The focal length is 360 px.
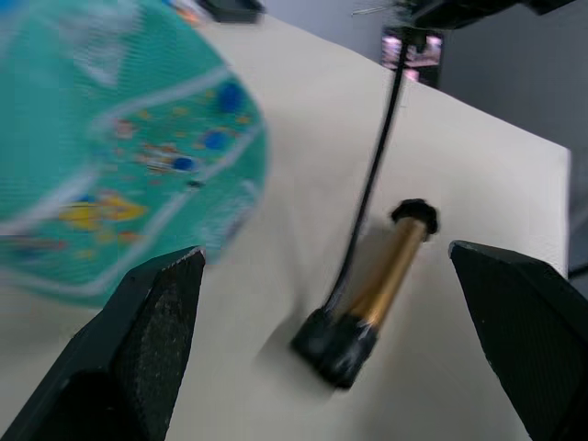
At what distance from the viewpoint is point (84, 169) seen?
6.23 inches

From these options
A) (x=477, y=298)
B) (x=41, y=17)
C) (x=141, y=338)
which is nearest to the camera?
(x=141, y=338)

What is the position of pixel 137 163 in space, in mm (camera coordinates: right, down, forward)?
(-81, -29, 187)

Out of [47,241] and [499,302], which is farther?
[47,241]

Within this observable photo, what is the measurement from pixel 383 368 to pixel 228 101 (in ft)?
0.646

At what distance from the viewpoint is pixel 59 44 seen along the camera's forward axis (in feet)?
0.472

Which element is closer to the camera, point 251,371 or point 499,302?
point 499,302

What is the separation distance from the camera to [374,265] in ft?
0.903

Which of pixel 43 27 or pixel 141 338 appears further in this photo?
pixel 43 27

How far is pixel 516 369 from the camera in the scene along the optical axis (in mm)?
73

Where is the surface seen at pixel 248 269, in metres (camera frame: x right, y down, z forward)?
(-0.034, 0.037, 0.269)

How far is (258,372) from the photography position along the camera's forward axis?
8.49 inches

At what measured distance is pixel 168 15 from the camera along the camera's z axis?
184 mm

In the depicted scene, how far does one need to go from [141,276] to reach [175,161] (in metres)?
0.146

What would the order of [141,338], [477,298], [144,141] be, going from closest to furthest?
[141,338], [477,298], [144,141]

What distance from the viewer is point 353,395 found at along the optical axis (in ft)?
0.713

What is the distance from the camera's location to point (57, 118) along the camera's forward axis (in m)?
0.146

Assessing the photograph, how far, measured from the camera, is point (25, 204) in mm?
134

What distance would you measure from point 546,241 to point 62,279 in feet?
1.446

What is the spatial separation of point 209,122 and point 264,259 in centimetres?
11.1

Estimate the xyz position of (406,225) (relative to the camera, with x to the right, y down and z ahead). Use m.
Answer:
(0.095, 0.004, 0.304)

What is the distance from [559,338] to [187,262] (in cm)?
7.8

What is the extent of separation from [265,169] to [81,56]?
120 mm
